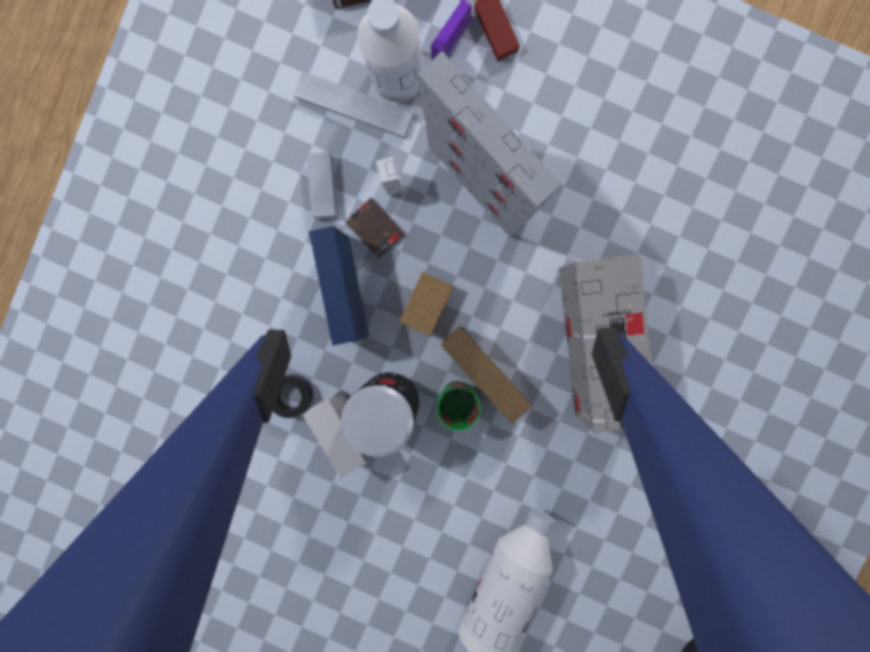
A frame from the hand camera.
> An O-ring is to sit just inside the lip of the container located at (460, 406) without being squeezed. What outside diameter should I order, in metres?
0.045
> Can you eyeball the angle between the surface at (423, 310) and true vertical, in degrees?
90
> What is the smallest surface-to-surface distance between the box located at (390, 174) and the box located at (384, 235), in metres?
0.017
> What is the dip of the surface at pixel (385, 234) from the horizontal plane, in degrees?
0
